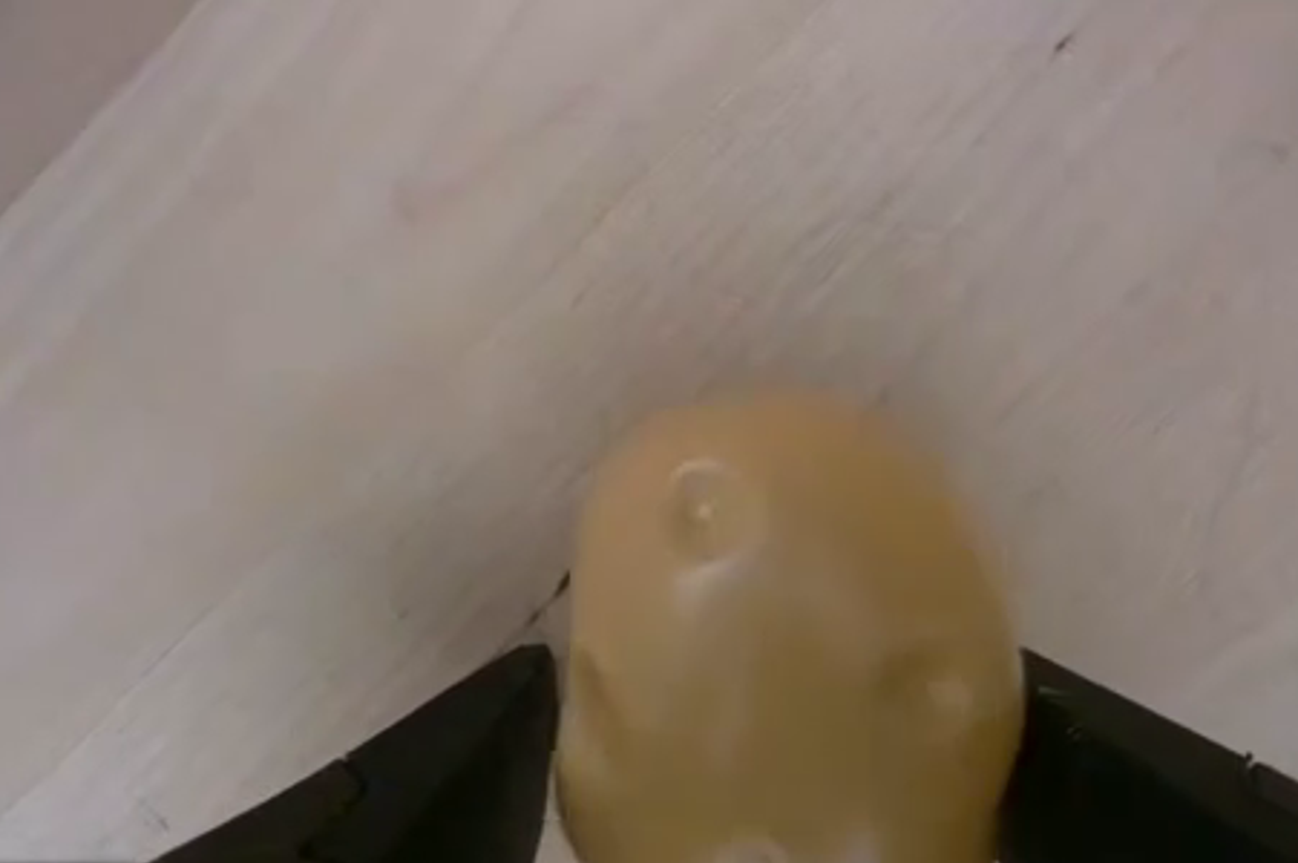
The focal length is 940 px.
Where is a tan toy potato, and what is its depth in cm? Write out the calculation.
Pixel: (795, 683)
Endpoints: (565, 709), (1020, 709)
Size in the image = 1020 − 565 = 455 px
Real size ≈ 4.0 cm
Depth = focal length × real size ÷ size in the image = 940 × 4.0 ÷ 455 = 8.3 cm
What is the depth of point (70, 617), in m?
0.105
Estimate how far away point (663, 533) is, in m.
0.082
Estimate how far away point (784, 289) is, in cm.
10.2
